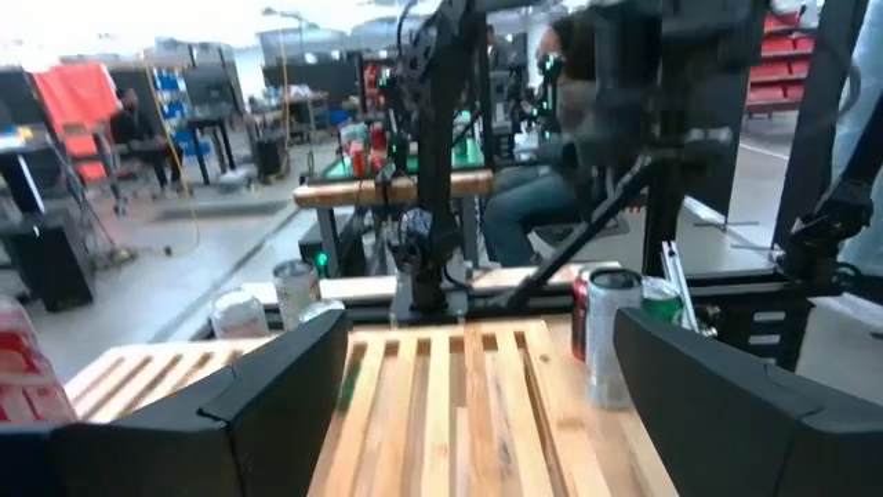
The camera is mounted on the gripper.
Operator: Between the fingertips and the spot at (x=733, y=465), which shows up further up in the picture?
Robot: the fingertips
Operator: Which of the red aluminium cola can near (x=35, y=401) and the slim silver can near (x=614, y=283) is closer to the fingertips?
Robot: the red aluminium cola can
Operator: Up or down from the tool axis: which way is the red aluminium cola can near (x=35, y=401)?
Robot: down
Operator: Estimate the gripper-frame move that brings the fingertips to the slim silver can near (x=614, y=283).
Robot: 0.174 m to the right, 0.142 m down and 0.348 m forward
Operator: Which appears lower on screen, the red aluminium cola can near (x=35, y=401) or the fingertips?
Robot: the red aluminium cola can near (x=35, y=401)
